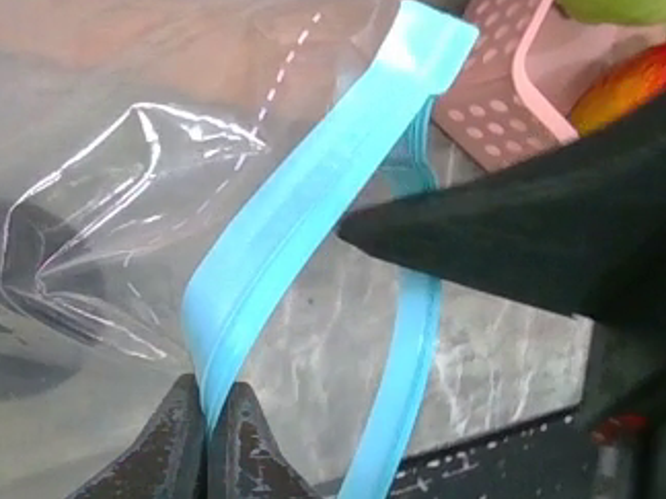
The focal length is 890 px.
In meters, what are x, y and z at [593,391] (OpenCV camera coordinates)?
(0.068, 0.038, 0.239)

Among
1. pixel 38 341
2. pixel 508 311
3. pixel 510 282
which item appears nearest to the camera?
pixel 510 282

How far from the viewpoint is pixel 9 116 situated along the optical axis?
315mm

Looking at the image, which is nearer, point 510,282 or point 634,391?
point 634,391

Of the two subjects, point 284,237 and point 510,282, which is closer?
point 284,237

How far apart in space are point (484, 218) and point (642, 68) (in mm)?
331

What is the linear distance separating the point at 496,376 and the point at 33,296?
287mm

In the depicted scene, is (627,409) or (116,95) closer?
(627,409)

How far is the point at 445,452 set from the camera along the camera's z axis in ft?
1.584

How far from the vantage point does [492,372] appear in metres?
0.504

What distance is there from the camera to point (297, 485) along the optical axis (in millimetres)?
95

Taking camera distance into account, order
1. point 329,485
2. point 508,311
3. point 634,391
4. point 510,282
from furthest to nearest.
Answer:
point 508,311
point 329,485
point 510,282
point 634,391

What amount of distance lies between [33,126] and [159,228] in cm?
5.9

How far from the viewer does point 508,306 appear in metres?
0.514

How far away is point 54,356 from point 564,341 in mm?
330

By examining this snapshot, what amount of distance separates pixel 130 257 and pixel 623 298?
16.9 centimetres

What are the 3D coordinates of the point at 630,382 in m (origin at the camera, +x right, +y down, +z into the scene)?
(0.070, 0.032, 0.217)

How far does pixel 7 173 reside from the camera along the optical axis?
312 millimetres

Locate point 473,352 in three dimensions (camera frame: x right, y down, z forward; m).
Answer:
(0.077, 0.058, 0.499)

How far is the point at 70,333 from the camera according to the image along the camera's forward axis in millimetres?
307

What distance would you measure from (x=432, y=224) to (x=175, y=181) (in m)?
0.122

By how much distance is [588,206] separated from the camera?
0.224 metres

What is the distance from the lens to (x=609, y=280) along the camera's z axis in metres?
0.245
